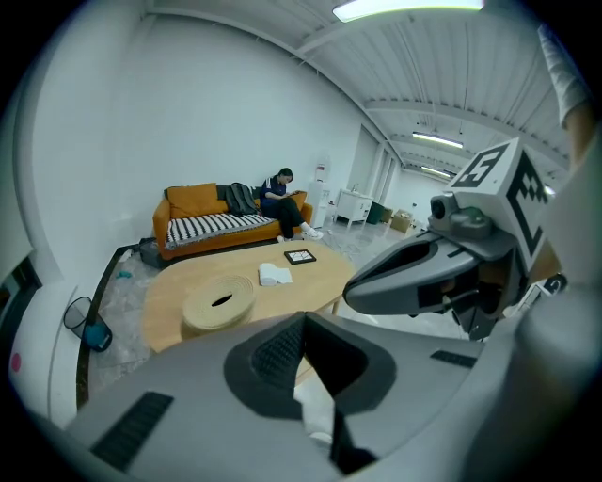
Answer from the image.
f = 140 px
Estimate depth: point (199, 229). I need it in cm.
104cm.
Estimate depth: point (354, 117). I need it in cm.
234cm.
Estimate depth: point (366, 222). I need it in cm.
389cm.
Estimate depth: point (229, 278). I need it in cm.
40cm.
Estimate depth: point (259, 303). I need it in cm.
46cm.
